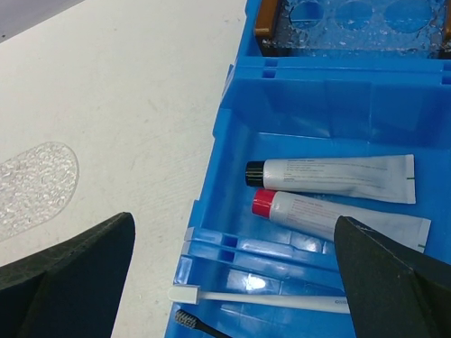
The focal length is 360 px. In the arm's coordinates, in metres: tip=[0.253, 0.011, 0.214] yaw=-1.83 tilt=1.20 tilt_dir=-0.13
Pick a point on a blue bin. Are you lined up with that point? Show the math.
Blue bin: pixel (441, 112)
Where the gripper would land, going straight down: (284, 251)
Gap right in the picture ≈ 0.123 m
Gap up in the picture ≈ 0.109 m
Picture right, in the arm's axes = (cos(yaw), sin(yaw)) = (cos(-1.83), sin(-1.83)) = (-0.256, -0.967)
Picture up, in the arm's axes = (-sin(yaw), cos(yaw)) = (0.967, -0.256)
Move = gap right × picture right + gap up × picture up = 0.123 × (-0.256, -0.967) + 0.109 × (0.967, -0.256) = (0.074, -0.147) m
New position = tip + move = (0.253, 0.011) + (0.074, -0.147) = (0.327, -0.136) m
Distance to move = √(0.074² + (-0.147)²) = 0.165 m
Lined up (within 0.02 m)? 0.165 ≥ 0.02, so no
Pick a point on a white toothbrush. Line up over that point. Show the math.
White toothbrush: pixel (186, 294)
Where the gripper would land, going straight down: (284, 251)
Gap right in the picture ≈ -0.092 m
Gap up in the picture ≈ -0.030 m
Picture right, in the arm's axes = (cos(yaw), sin(yaw)) = (cos(-1.83), sin(-1.83)) = (-0.256, -0.967)
Picture up, in the arm's axes = (-sin(yaw), cos(yaw)) = (0.967, -0.256)
Move = gap right × picture right + gap up × picture up = -0.092 × (-0.256, -0.967) + (-0.030) × (0.967, -0.256) = (-0.005, 0.097) m
New position = tip + move = (0.253, 0.011) + (-0.005, 0.097) = (0.248, 0.108) m
Distance to move = √((-0.005)² + 0.097²) = 0.097 m
Lined up before moving (within 0.02 m)? 0.097 ≥ 0.02, so no
